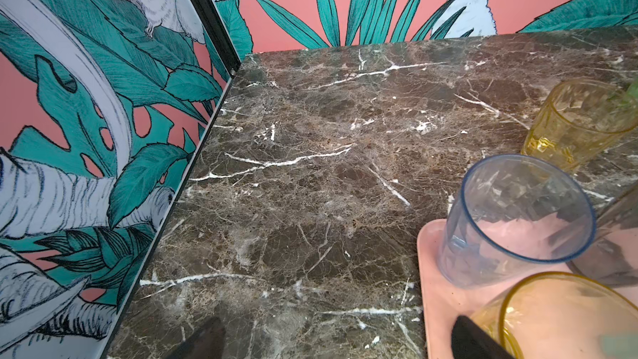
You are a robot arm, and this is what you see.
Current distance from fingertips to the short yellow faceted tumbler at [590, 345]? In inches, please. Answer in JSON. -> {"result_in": 7.4}
